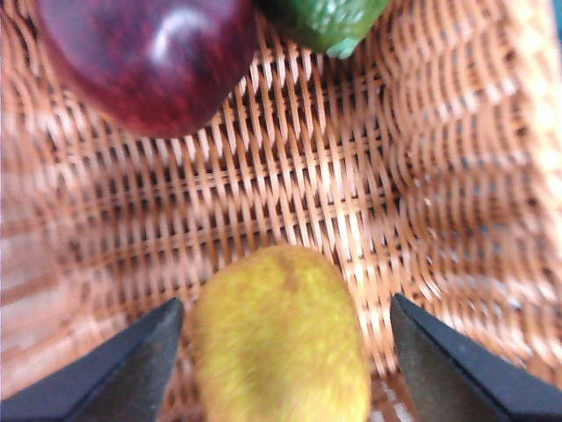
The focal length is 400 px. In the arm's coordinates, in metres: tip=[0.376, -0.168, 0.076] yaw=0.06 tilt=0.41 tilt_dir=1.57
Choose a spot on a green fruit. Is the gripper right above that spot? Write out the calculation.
Green fruit: at (325, 20)
Where the gripper would land: (290, 307)
Error right in the image ≈ 0.011 m
Error up in the image ≈ 0.086 m
Image right, in the arm's axes = (cos(yaw), sin(yaw)) = (cos(0.06), sin(0.06)) = (0.998, 0.060)
Image up, in the arm's axes = (-sin(yaw), cos(yaw)) = (-0.060, 0.998)
Move = error right × image right + error up × image up = 0.011 × (0.998, 0.060) + 0.086 × (-0.060, 0.998) = (0.006, 0.086) m
Goal = tip + move = (0.376, -0.168) + (0.006, 0.086) = (0.382, -0.082) m
Length of the move = √(0.006² + 0.086²) = 0.086 m
Lined up (within 0.02 m)? 0.086 ≥ 0.02, so no
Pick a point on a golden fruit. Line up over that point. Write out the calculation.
Golden fruit: at (278, 339)
Where the gripper would land: (290, 307)
Error right in the image ≈ -0.003 m
Error up in the image ≈ -0.008 m
Image right, in the arm's axes = (cos(yaw), sin(yaw)) = (cos(0.06), sin(0.06)) = (0.998, 0.060)
Image up, in the arm's axes = (-sin(yaw), cos(yaw)) = (-0.060, 0.998)
Move = error right × image right + error up × image up = -0.003 × (0.998, 0.060) + (-0.008) × (-0.060, 0.998) = (-0.003, -0.008) m
Goal = tip + move = (0.376, -0.168) + (-0.003, -0.008) = (0.373, -0.176) m
Length of the move = √((-0.003)² + (-0.008)²) = 0.009 m
Lined up already (within 0.02 m)? 0.009 < 0.02, so yes
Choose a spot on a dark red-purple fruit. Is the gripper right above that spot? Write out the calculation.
Dark red-purple fruit: at (149, 57)
Where the gripper would land: (290, 307)
Error right in the image ≈ -0.036 m
Error up in the image ≈ 0.068 m
Image right, in the arm's axes = (cos(yaw), sin(yaw)) = (cos(0.06), sin(0.06)) = (0.998, 0.060)
Image up, in the arm's axes = (-sin(yaw), cos(yaw)) = (-0.060, 0.998)
Move = error right × image right + error up × image up = -0.036 × (0.998, 0.060) + 0.068 × (-0.060, 0.998) = (-0.040, 0.066) m
Goal = tip + move = (0.376, -0.168) + (-0.040, 0.066) = (0.336, -0.102) m
Length of the move = √((-0.040)² + 0.066²) = 0.077 m
Lined up (within 0.02 m)? 0.077 ≥ 0.02, so no
